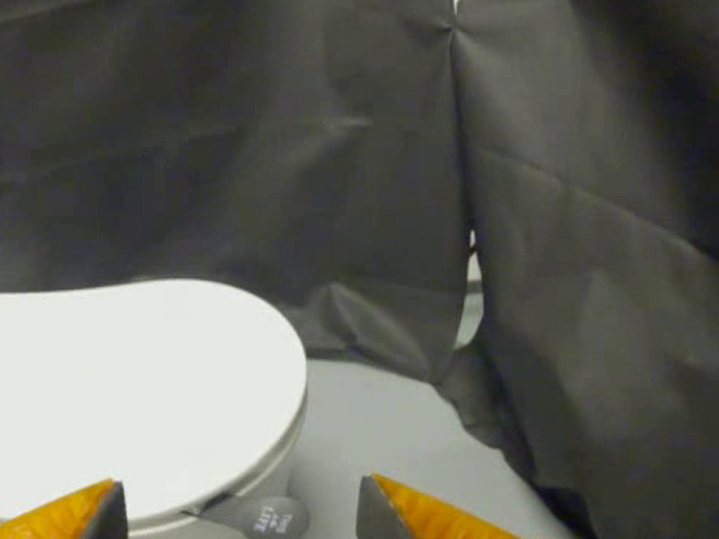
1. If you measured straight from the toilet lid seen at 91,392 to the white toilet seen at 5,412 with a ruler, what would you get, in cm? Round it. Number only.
9
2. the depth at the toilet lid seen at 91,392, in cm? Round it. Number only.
34
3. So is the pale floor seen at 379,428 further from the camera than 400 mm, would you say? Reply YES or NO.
YES
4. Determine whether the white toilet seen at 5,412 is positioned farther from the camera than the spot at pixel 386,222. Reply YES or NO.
NO
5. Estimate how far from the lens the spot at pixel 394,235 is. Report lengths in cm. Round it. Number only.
106
